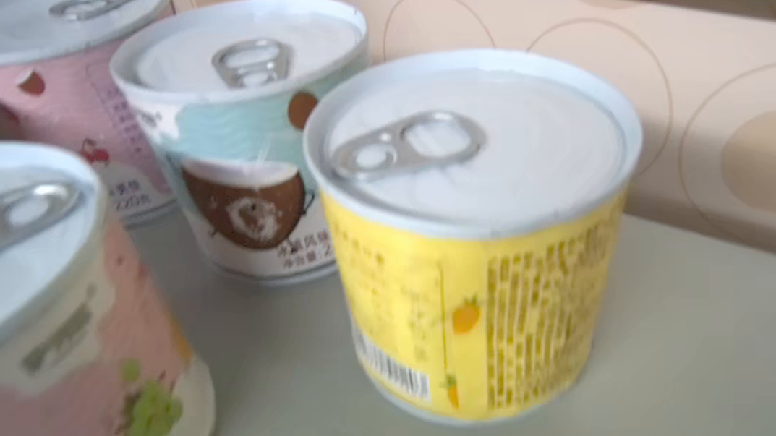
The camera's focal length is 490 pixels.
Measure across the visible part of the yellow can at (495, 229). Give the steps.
Actual span ≈ 9.1 cm
Opposite edges: (450, 52), (541, 403)
Apparent span = sqrt((541 - 450)^2 + (403 - 52)^2) = 363 px
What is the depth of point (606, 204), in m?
0.095
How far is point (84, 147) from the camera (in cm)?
16.6
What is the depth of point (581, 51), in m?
0.287
